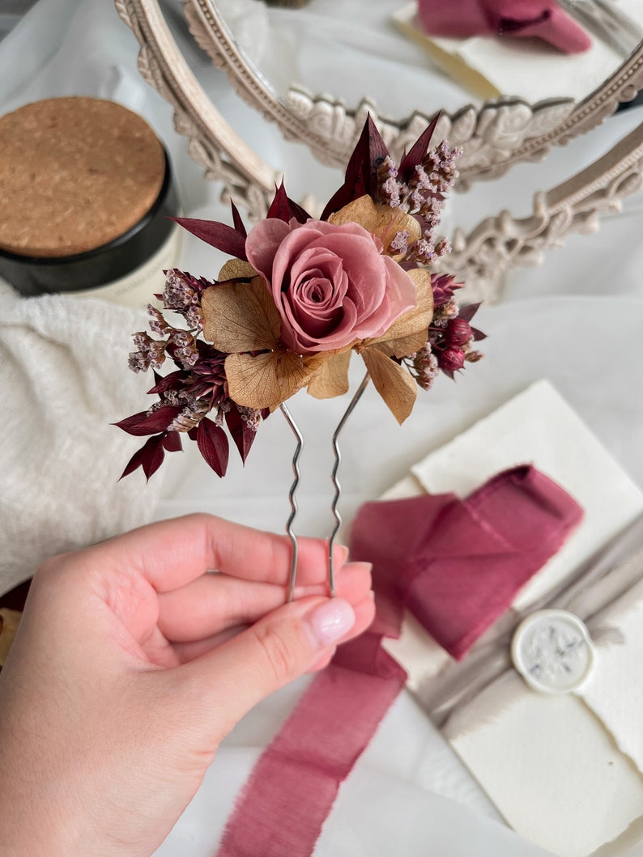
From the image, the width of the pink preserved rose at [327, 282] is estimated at 3.7 cm.
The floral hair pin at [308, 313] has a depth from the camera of 24.3 cm.
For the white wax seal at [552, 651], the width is 2.6 cm.
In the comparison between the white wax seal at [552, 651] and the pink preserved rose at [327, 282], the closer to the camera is the pink preserved rose.
